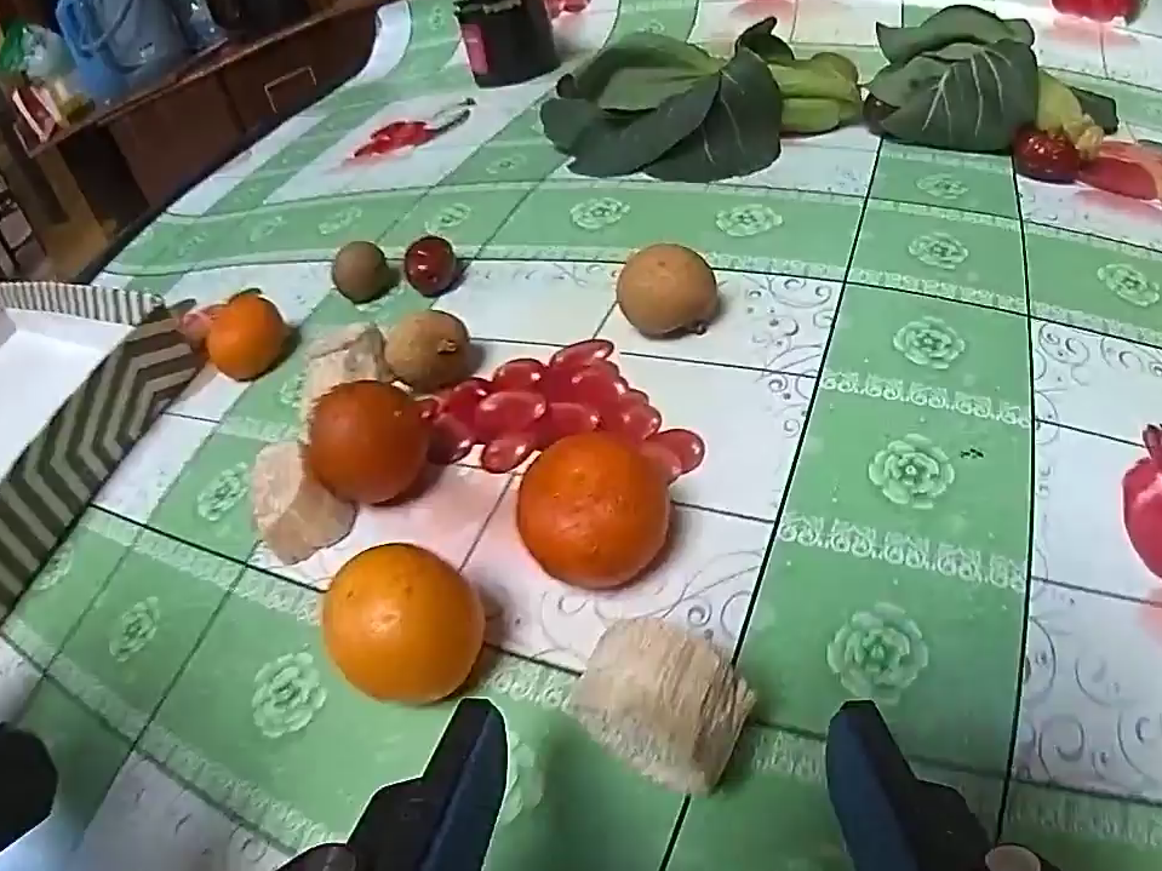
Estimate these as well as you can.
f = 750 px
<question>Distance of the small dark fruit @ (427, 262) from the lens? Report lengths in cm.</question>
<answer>24.4 cm</answer>
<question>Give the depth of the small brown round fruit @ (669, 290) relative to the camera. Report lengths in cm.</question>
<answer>19.9 cm</answer>
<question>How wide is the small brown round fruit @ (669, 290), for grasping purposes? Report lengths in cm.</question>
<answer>2.8 cm</answer>
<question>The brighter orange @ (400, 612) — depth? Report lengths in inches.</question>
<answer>5.4 in</answer>
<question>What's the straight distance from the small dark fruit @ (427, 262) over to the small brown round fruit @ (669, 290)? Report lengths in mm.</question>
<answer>99 mm</answer>
